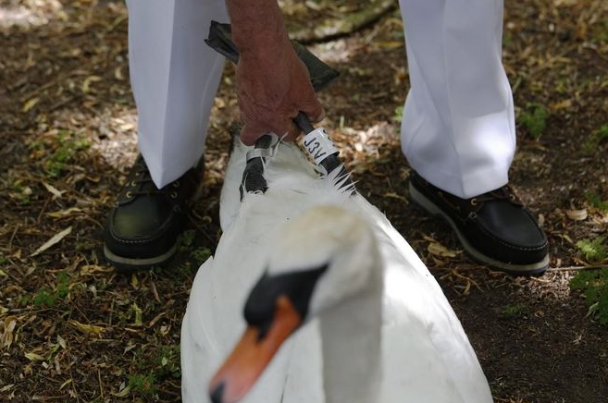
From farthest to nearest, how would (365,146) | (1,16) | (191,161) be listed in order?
(1,16), (365,146), (191,161)

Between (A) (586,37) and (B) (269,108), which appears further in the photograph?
(A) (586,37)

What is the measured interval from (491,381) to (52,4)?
3.04 m

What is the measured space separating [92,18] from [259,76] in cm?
225

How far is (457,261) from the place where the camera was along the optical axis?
9.39ft

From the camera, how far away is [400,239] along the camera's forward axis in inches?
89.1

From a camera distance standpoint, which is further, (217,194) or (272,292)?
(217,194)

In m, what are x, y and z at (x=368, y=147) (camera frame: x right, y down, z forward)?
(0.26, -0.22, 3.39)

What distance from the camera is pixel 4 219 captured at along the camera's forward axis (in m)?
3.02

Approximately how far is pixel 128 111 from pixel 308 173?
56.3 inches

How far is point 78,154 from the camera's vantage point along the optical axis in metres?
3.33

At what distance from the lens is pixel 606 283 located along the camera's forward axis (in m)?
2.61

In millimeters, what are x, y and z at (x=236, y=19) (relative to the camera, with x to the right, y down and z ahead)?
(-177, -477, 2208)

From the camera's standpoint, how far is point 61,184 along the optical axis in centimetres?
318

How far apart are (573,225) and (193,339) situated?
1489mm

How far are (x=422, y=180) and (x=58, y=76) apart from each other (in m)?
1.80

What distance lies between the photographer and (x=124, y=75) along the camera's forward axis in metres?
3.81

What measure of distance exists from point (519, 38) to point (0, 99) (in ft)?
7.87

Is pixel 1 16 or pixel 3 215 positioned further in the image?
pixel 1 16

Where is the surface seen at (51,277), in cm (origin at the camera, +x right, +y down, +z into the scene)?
(-84, 25, 280)

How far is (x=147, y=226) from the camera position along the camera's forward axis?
2820 mm

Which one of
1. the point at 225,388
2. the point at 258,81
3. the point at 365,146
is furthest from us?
the point at 365,146

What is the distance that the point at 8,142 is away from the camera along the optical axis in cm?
338
